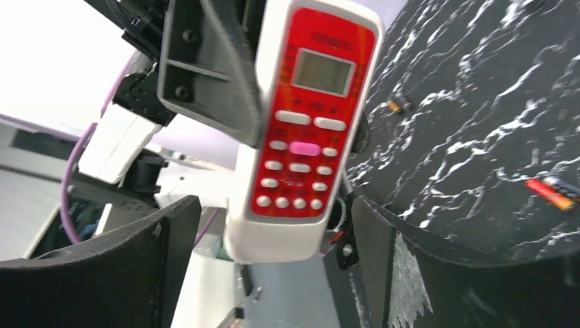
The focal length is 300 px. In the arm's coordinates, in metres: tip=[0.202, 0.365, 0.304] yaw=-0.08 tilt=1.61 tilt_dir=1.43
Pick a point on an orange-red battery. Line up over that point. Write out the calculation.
Orange-red battery: pixel (561, 201)
Going straight down, the gripper lands at: (274, 202)
Offset right in the image ≈ 0.048 m
Offset up in the image ≈ 0.071 m
Image right, in the arm's axes = (cos(yaw), sin(yaw)) = (cos(-0.08), sin(-0.08)) = (0.997, -0.080)
Image up, in the arm's axes = (-sin(yaw), cos(yaw)) = (0.080, 0.997)
Move = offset right × image right + offset up × image up = 0.048 × (0.997, -0.080) + 0.071 × (0.080, 0.997) = (0.054, 0.067) m
Target = tip + move = (0.202, 0.365) + (0.054, 0.067) = (0.256, 0.432) m
Distance to move = √(0.054² + 0.067²) = 0.086 m
Lined up to begin with (within 0.02 m)? 0.086 ≥ 0.02, so no
